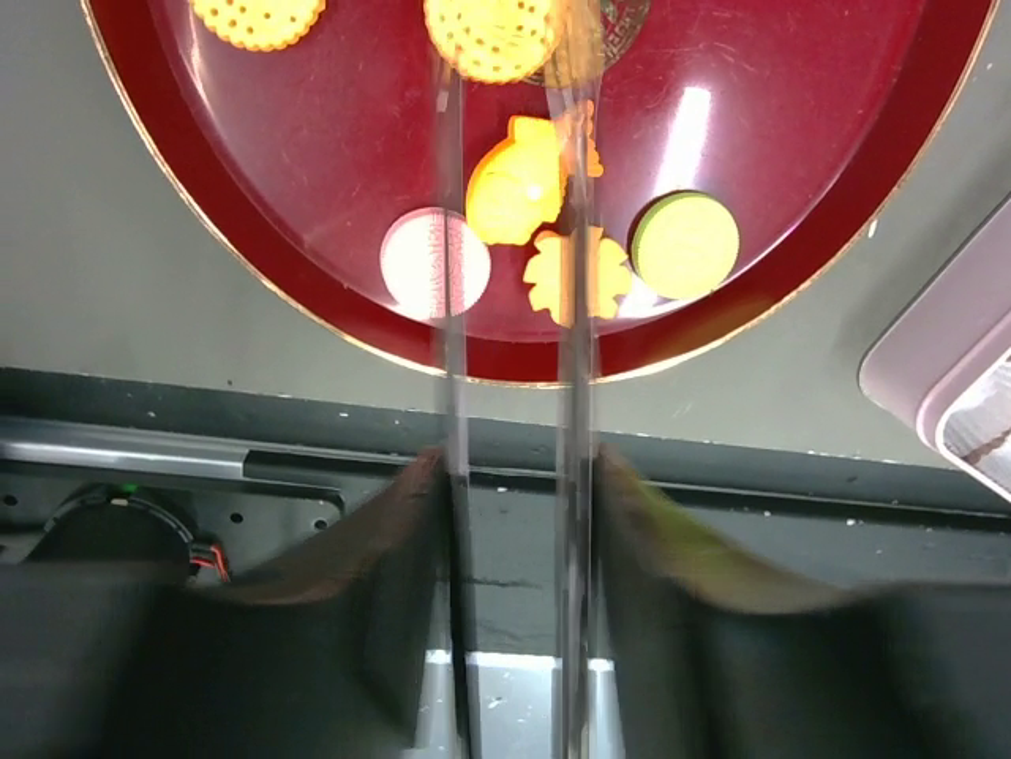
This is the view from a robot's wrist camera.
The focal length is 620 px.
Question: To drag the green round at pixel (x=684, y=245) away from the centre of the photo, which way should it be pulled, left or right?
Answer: right

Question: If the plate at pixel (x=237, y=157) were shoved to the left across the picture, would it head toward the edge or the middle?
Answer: the edge

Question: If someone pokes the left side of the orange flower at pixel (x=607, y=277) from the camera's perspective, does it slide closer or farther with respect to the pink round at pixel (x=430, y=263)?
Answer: farther

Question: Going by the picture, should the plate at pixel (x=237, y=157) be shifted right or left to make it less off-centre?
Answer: right

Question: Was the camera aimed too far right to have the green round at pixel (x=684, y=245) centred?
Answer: no

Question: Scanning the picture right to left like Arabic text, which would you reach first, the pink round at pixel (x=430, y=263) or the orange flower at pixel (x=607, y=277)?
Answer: the orange flower

